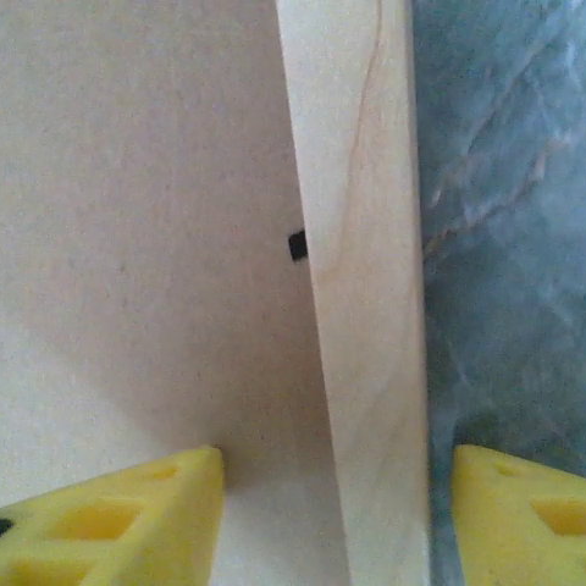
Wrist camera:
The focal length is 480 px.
Query: Give the two-axis move, ignoring depth, that centers the gripper on the pale wood grain located at (347, 48). Use centimetres.
Result: Needs 0.1 centimeters right and 7.4 centimeters up to point at the pale wood grain located at (347, 48).
Query: Can you tell how far the pale wood grain located at (347, 48) is from the camera? Use centimetres.
Result: 6.0 centimeters, roughly.
